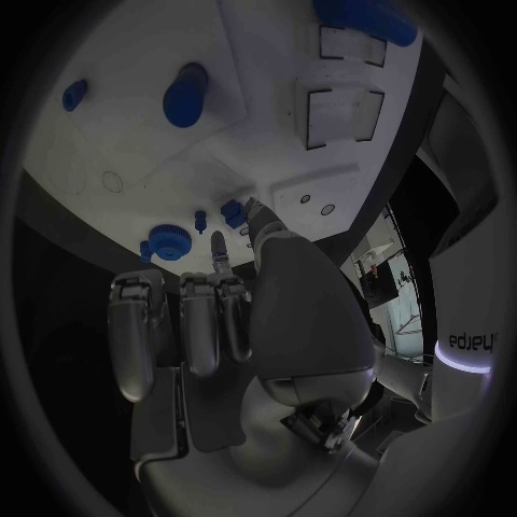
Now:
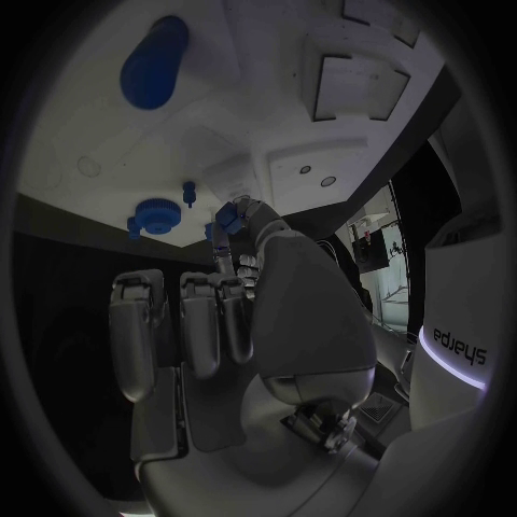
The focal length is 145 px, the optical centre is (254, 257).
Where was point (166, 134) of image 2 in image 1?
[184, 163]
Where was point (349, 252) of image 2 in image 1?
[357, 288]
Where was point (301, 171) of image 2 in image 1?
[301, 201]
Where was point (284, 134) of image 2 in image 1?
[284, 166]
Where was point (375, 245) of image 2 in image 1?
[382, 277]
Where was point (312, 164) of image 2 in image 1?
[311, 192]
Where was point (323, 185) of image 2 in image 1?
[323, 214]
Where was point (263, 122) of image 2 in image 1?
[265, 156]
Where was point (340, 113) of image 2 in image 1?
[330, 140]
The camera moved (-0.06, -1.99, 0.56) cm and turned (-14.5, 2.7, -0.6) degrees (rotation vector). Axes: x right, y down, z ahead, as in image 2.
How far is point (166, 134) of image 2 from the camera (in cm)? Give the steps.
Match in image 1: (184, 163)
Lens distortion: too large to triangulate
Depth ≈ 8.3 cm
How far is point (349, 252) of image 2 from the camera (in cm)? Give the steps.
Match in image 1: (357, 288)
Lens distortion: too large to triangulate
Depth ≈ 131.9 cm
